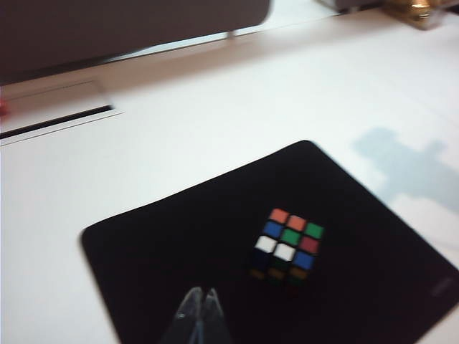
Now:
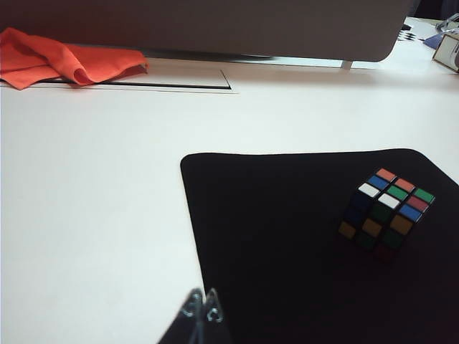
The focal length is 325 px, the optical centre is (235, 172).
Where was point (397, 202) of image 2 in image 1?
[291, 250]
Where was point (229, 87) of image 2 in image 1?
[110, 106]
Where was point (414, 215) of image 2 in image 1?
[308, 261]
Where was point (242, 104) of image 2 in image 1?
[130, 129]
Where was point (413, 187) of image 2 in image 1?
[304, 223]
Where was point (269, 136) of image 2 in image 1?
[166, 168]
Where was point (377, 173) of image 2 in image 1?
[271, 217]
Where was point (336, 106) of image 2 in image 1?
[228, 100]
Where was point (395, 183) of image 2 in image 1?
[288, 225]
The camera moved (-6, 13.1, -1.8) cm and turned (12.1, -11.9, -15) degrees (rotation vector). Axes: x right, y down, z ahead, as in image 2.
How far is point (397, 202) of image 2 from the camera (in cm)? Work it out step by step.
Match in image 1: (291, 250)
Lens distortion: small
With the camera's turn undone = (291, 250) rotated by (-12.1, 11.9, 15) degrees = (336, 358)
Parallax in y = 358 - 202 = 156 px
Pixels from centre = 358 - 172 = 186 px
Depth = (focal length × move down - pixels from centre × move ahead) / parallax = (325 × 13.1 - 186 × (-1.8)) / 156 = (4257.5 - (-334.8)) / 156 = 4592.3 / 156 = 29.4 cm
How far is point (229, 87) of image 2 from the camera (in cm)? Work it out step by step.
Match in image 1: (110, 106)
Lens distortion: small
With the camera's turn undone = (110, 106) rotated by (-12.1, 11.9, 15) degrees = (195, 157)
Parallax in y = 157 - 87 = 70 px
Pixels from centre = 157 - 172 = -15 px
Depth = (focal length × move down - pixels from centre × move ahead) / parallax = (325 × 13.1 - (-15) × (-1.8)) / 70 = (4257.5 - 27) / 70 = 4230.5 / 70 = 60.4 cm
